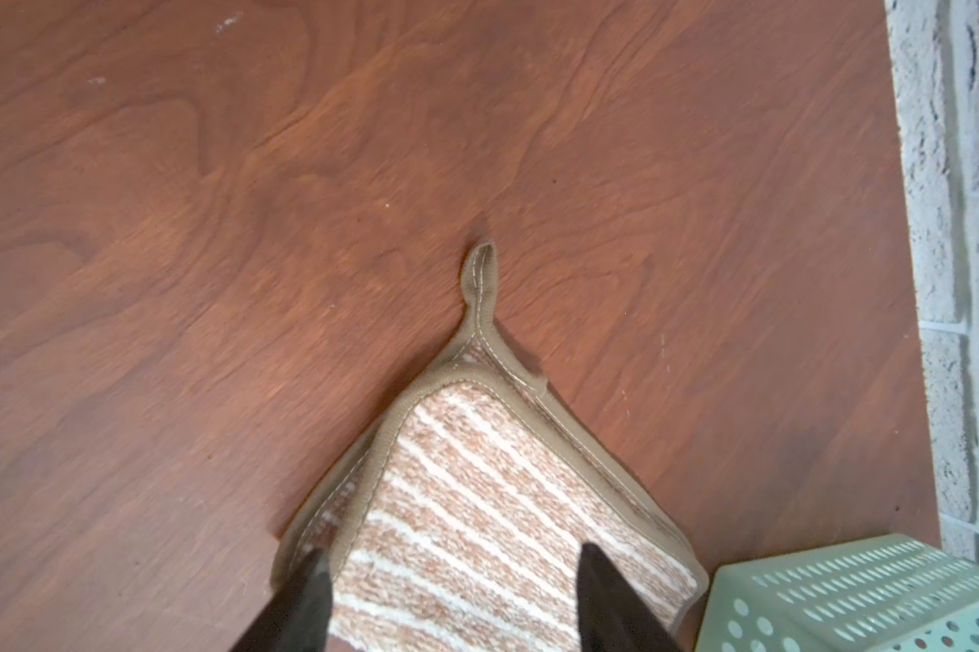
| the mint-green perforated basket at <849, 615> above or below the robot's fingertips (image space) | below |
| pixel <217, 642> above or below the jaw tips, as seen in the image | below |
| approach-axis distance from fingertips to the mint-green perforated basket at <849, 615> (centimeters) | 9 |
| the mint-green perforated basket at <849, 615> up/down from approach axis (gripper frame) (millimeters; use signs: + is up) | -186 |
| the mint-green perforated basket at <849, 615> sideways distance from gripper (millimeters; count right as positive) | 238 |
